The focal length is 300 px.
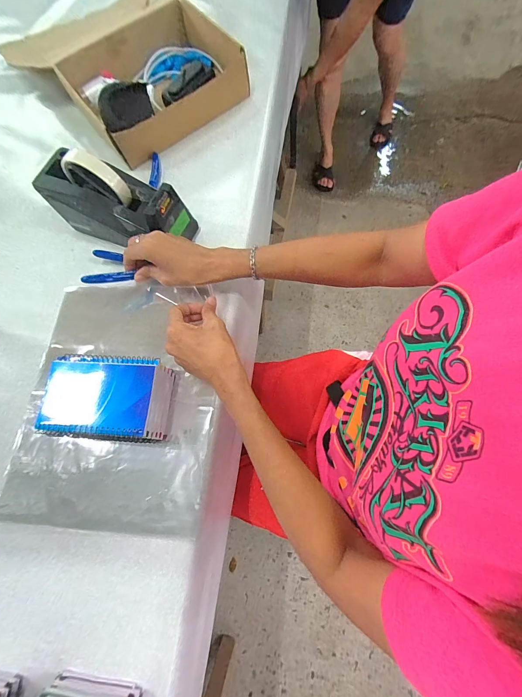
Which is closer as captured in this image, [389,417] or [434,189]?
[389,417]

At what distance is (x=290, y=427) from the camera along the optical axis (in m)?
0.552

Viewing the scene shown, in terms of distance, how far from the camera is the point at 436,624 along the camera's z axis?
0.555 ft

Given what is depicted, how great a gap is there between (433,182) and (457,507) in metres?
1.625

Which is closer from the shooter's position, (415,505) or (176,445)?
(415,505)

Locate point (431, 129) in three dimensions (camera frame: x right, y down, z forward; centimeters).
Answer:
(82.4, -104.2, 143.3)

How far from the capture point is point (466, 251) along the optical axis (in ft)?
0.798

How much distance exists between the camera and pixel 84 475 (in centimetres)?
38.2

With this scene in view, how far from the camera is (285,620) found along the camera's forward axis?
3.038ft

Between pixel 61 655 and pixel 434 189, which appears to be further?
pixel 434 189

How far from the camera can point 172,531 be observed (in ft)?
1.158

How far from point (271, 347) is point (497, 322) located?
1073 millimetres

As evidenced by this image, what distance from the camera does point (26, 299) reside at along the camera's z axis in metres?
0.485

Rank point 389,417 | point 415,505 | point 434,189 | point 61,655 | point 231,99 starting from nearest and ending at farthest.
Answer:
point 415,505, point 389,417, point 61,655, point 231,99, point 434,189

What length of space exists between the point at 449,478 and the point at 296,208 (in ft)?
4.741

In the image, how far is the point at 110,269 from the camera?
48.8cm

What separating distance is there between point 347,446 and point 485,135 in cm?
178.9

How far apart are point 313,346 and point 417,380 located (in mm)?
1004

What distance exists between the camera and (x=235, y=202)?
1.661 feet

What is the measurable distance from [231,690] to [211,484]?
96.8cm

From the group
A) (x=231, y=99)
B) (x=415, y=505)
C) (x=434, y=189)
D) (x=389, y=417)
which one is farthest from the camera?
(x=434, y=189)

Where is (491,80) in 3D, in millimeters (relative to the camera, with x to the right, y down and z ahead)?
(1118, -1285, 1435)

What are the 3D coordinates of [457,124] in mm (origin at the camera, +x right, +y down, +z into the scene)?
(944, -1065, 1424)
